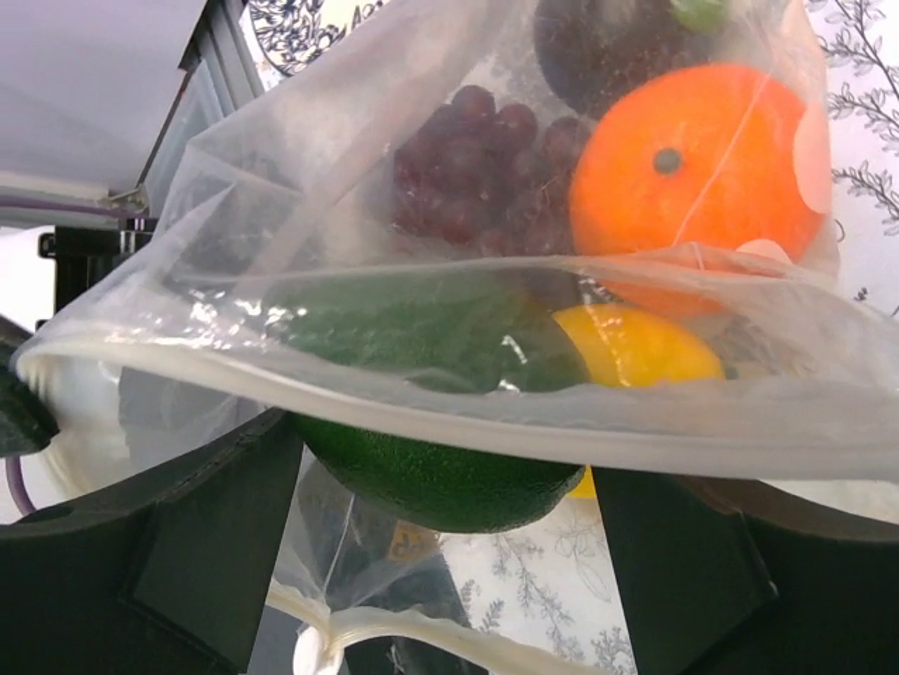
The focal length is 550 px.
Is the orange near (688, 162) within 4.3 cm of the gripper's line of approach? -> no
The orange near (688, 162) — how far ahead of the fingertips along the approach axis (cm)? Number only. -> 4.7
